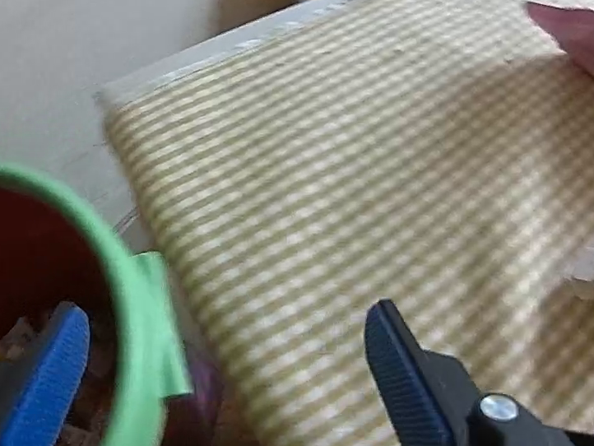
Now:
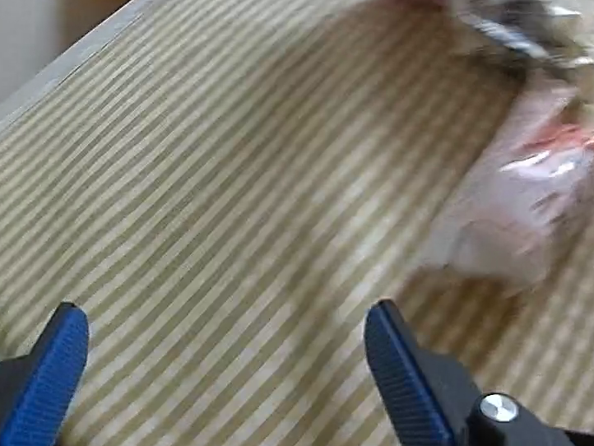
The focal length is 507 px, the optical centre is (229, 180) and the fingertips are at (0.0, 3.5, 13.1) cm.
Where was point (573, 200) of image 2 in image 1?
out of view
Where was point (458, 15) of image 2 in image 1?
out of view
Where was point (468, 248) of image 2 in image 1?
out of view
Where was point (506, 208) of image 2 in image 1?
out of view
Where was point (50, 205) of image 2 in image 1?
[247, 148]
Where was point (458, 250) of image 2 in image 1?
out of view
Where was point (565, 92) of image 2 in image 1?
out of view
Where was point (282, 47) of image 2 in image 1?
[472, 74]
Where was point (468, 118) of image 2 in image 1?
out of view
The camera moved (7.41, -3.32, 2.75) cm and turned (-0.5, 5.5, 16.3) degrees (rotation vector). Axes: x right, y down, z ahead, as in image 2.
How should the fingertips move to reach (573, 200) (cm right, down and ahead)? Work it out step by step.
In image 1: out of view, so can't triangulate
Estimated depth ≈ 16.2 cm
Right of the camera ≈ 13.3 cm
Down from the camera ≈ 0.8 cm
From the fingertips = (right, down, depth) − fingertips = (13.3, 0.8, 16.2) − (0.0, 3.5, 13.1) = (13.3, -2.7, 3.1) cm
Would the fingertips close on that exact spot? no
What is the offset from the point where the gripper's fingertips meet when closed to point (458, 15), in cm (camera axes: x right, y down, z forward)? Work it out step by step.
In image 1: out of view, so can't triangulate
Estimated depth ≈ 22.7 cm
Right of the camera ≈ 11.6 cm
Down from the camera ≈ -8.3 cm
From the fingertips = (right, down, depth) − fingertips = (11.6, -8.3, 22.7) − (0.0, 3.5, 13.1) = (11.6, -11.8, 9.6) cm
Would the fingertips close on that exact spot? no
